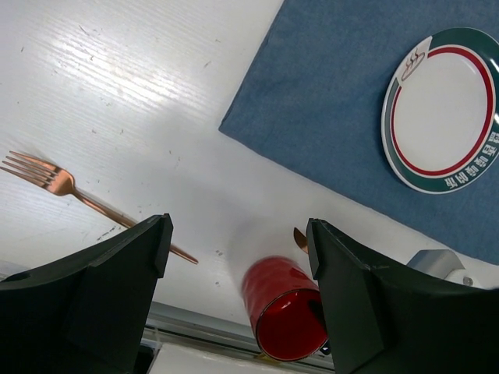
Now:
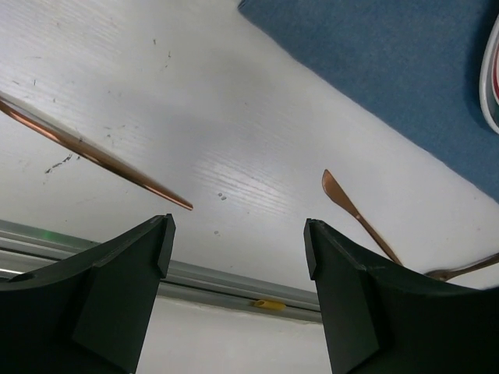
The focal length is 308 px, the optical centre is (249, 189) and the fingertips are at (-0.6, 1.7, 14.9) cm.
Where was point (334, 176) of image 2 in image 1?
[301, 232]
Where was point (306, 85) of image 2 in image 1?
[268, 169]
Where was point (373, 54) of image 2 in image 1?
[309, 146]
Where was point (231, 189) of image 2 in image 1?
[226, 247]
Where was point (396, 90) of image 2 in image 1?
[331, 167]
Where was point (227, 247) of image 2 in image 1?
[226, 297]
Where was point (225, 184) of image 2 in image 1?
[221, 242]
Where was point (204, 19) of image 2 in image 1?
[199, 136]
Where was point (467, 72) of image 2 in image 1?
[379, 150]
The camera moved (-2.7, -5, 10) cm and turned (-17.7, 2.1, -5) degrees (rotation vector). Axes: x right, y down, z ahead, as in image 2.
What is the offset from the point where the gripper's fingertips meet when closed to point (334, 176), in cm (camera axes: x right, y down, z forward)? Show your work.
Same point in image 1: (301, 232)
Lens distortion: small
Corrected for the turn = (301, 232) rotated by (17.7, -2.1, 5) degrees = (290, 140)
Shift in x = 290 - 334 = -44 px
Pixels from centre = 290 - 249 = 41 px
Depth = (focal length * move right - pixels from centre * move ahead) / shift = (308 * (-2.7) - 41 * 10) / (-44) = (-831.6 - 410) / (-44) = -1241.6 / (-44) = 28.2 cm
Right of the camera = (x - centre x) * depth / focal length = (334 - 249) * 28.2 / 308 = 7.8 cm
Down from the camera = (y - centre y) * depth / focal length = (176 - 189) * 28.2 / 308 = -1.2 cm
Offset = (right, down, depth) - fingertips = (7.8, -1.2, 28.2) - (-0.6, 1.7, 14.9) = (8.4, -2.9, 13.3) cm
Between the fingers? no
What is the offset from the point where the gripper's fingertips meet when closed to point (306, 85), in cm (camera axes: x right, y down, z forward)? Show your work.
Same point in image 1: (268, 169)
Lens distortion: small
Corrected for the turn = (268, 169) rotated by (17.7, -2.1, 5) degrees = (264, 70)
Shift in x = 264 - 306 = -42 px
Pixels from centre = 264 - 249 = 15 px
Depth = (focal length * move right - pixels from centre * move ahead) / shift = (308 * (-2.7) - 15 * 10) / (-42) = (-831.6 - 150) / (-42) = -981.6 / (-42) = 23.4 cm
Right of the camera = (x - centre x) * depth / focal length = (306 - 249) * 23.4 / 308 = 4.3 cm
Down from the camera = (y - centre y) * depth / focal length = (85 - 189) * 23.4 / 308 = -7.9 cm
Offset = (right, down, depth) - fingertips = (4.3, -7.9, 23.4) - (-0.6, 1.7, 14.9) = (4.9, -9.6, 8.5) cm
Between the fingers? no
